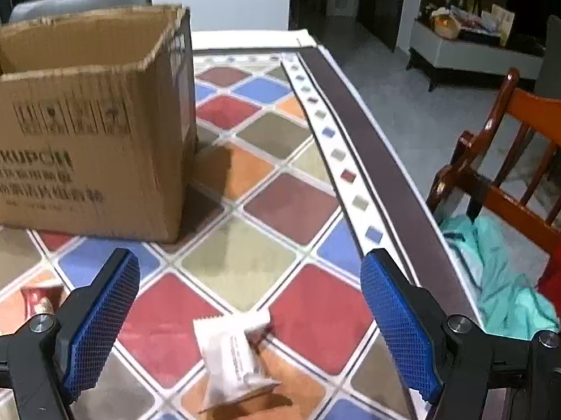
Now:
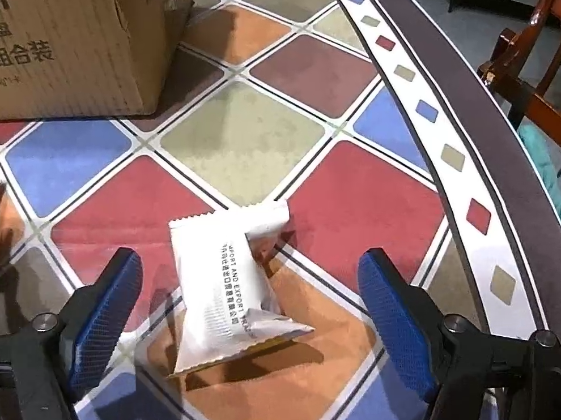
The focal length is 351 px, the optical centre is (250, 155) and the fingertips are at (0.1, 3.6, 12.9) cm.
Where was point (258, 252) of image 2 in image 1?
[251, 340]
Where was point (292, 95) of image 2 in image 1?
[274, 228]
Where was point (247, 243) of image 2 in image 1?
[245, 335]
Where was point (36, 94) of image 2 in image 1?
[85, 221]
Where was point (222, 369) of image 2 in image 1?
[230, 409]
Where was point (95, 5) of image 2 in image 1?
[140, 177]
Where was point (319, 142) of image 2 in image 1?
[292, 265]
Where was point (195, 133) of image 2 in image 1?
[206, 257]
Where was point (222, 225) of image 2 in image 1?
[228, 323]
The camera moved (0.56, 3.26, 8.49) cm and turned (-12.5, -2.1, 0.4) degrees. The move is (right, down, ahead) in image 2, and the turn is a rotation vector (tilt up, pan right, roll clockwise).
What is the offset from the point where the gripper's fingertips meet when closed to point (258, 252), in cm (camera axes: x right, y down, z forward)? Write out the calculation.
Same point in image 1: (251, 340)
Lens distortion: too large to triangulate
Depth by eye ~ 13.8 cm
Right of the camera = (x - centre x) * depth / focal length = (258 - 250) * 13.8 / 351 = 0.3 cm
Down from the camera = (y - centre y) * depth / focal length = (252 - 155) * 13.8 / 351 = 3.8 cm
Offset = (right, down, depth) - fingertips = (0.3, 3.8, 13.8) - (0.1, 3.6, 12.9) = (0.2, 0.2, 0.9) cm
Between the fingers? maybe
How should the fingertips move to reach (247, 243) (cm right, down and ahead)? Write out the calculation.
Same point in image 1: (245, 335)
Lens distortion: too large to triangulate
Depth by eye ~ 11.4 cm
Right of the camera = (x - centre x) * depth / focal length = (247 - 250) * 11.4 / 351 = -0.1 cm
Down from the camera = (y - centre y) * depth / focal length = (243 - 155) * 11.4 / 351 = 2.9 cm
Offset = (right, down, depth) - fingertips = (-0.1, 2.9, 11.4) - (0.1, 3.6, 12.9) = (-0.2, -0.7, -1.5) cm
Between the fingers? maybe
